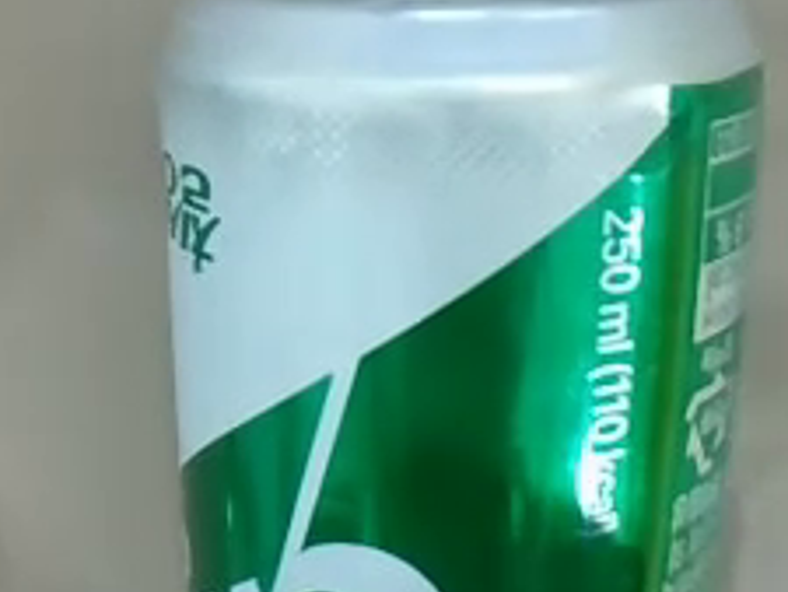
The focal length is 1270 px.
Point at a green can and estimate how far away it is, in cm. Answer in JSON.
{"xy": [467, 180], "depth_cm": 8.7}
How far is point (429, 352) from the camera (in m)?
0.091
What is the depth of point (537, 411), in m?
0.091
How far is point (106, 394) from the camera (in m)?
0.157
